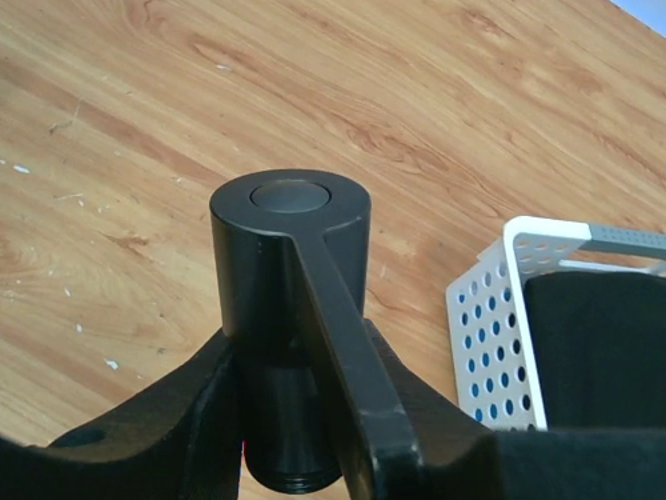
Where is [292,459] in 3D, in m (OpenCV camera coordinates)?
(-0.008, 0.042, 0.115)

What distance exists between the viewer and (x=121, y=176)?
0.344 m

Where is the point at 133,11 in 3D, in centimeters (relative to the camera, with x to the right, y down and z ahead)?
(-13.8, -16.5, 39.5)

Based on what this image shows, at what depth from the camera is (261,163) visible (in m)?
0.383

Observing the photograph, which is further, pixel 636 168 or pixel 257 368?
pixel 636 168

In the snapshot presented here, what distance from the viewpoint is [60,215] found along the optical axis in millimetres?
322

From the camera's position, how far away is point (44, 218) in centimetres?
31.9

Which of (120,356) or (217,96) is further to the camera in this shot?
(217,96)

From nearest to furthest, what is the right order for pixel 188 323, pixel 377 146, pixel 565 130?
pixel 188 323
pixel 377 146
pixel 565 130

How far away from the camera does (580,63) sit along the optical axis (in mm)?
554

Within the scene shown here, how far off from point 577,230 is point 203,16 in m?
0.295

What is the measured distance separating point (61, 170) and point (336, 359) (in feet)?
1.008

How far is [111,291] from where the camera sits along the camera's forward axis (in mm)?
316

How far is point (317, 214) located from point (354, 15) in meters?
0.413

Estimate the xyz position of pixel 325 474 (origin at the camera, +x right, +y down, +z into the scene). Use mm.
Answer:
(-2, 46, 117)

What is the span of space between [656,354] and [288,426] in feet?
0.994

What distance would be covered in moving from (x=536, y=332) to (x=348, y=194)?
26.4 cm

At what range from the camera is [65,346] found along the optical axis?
0.296 metres

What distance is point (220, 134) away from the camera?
0.381m

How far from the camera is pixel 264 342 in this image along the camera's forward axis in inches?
4.20

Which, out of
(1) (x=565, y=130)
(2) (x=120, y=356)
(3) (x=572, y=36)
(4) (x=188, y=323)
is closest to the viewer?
(2) (x=120, y=356)

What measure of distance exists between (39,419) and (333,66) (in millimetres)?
312

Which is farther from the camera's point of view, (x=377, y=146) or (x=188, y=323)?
(x=377, y=146)
